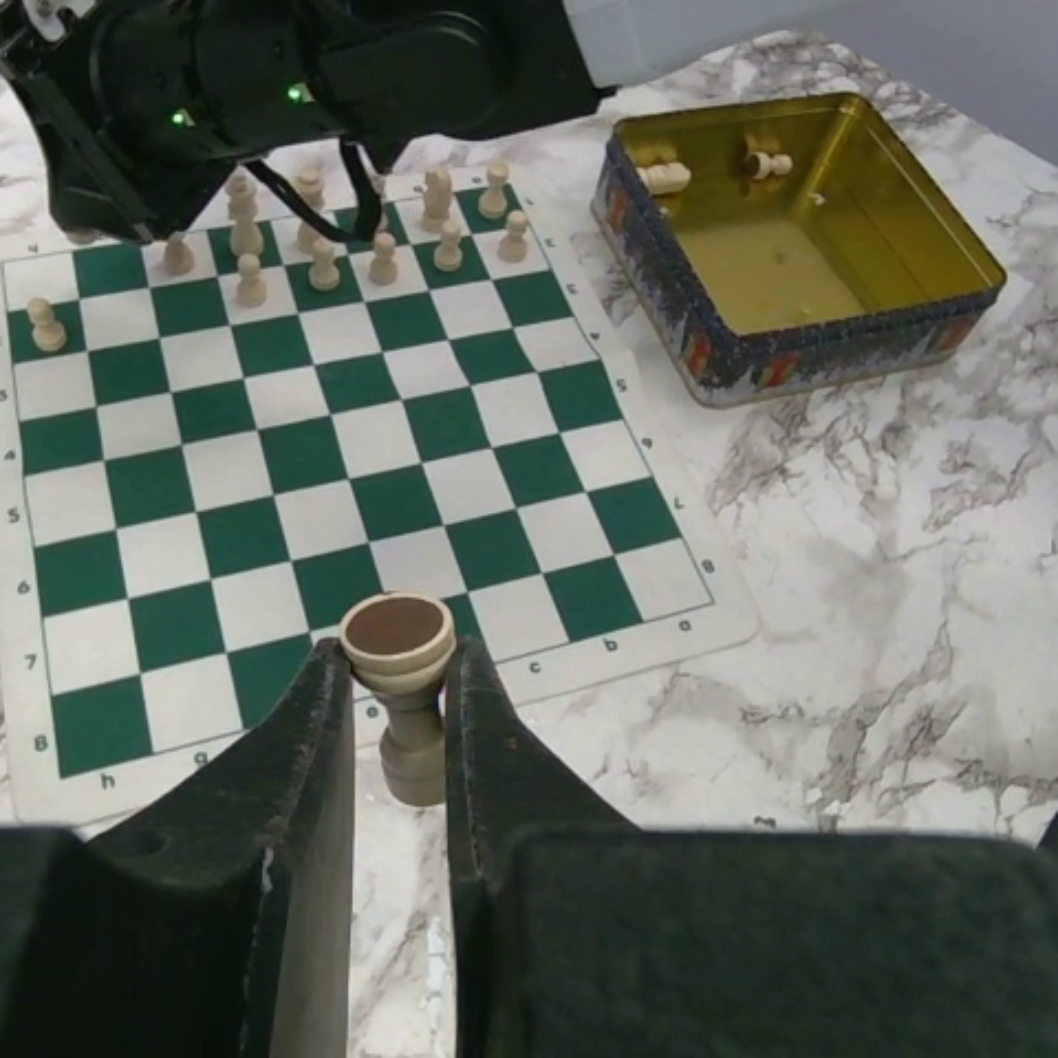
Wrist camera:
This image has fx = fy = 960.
[request] Depth-wise, the white square at (89, 633) or the beige pawn at (49, 331): which comes first? Reply in plain English.
[reply] The white square is nearer.
[request] Before I do anything, I need to know how wide the gold tin at (816, 274) is. Reply in plain English.
[reply] It measures about 18.6 centimeters.
[request] Jaw opening for the white square at (89, 633)? Reply in plain English.
[reply] Close to 3.6 centimeters.
[request] whats closer to the camera the board or the gold tin at (816, 274)
Reply in plain English.
[reply] The board is the nearer one.
